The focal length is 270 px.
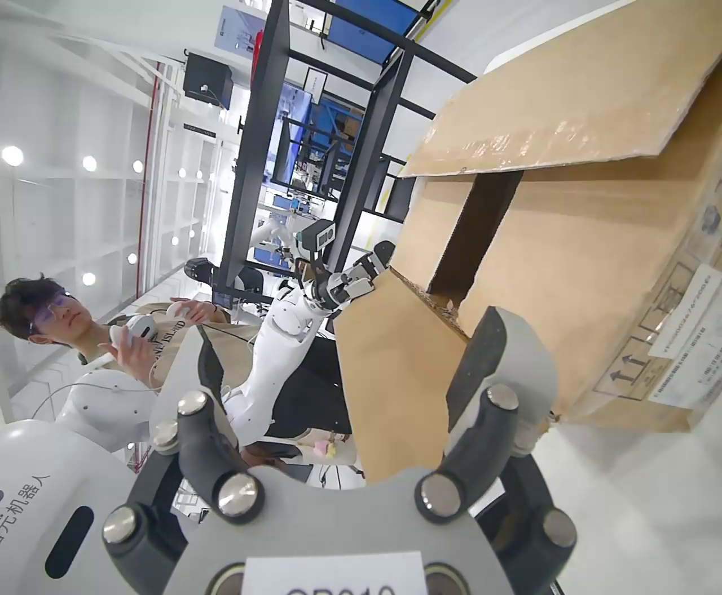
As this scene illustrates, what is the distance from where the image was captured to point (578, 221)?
0.153 metres

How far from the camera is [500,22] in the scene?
160.2 centimetres

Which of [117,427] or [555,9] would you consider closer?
[117,427]

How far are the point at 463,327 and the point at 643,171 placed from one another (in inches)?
5.63

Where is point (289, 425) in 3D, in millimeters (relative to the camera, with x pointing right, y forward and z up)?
(-202, 836, -410)

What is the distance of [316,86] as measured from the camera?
285.4cm

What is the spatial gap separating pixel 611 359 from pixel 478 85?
294 millimetres

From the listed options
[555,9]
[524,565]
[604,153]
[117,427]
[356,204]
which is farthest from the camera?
[555,9]

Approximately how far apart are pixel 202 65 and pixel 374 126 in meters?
3.677

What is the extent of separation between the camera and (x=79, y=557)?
0.232m

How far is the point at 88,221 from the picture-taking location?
3.633 metres

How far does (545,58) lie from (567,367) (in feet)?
0.735

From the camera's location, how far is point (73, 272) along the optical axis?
3.581 metres

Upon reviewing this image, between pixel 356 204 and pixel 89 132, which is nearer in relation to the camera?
pixel 356 204

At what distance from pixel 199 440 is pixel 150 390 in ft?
1.789

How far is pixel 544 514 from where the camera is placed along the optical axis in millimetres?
63

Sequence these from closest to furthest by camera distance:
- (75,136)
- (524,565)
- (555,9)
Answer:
(524,565) → (555,9) → (75,136)

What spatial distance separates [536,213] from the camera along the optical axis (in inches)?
7.13

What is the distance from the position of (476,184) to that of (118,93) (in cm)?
533.9

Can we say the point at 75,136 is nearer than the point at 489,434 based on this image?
No

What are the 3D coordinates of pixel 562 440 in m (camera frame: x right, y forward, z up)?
(0.215, 0.274, -0.154)

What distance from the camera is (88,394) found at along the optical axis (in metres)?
0.403

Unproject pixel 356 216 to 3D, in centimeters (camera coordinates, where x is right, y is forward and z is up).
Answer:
(0.1, 79.5, 21.9)
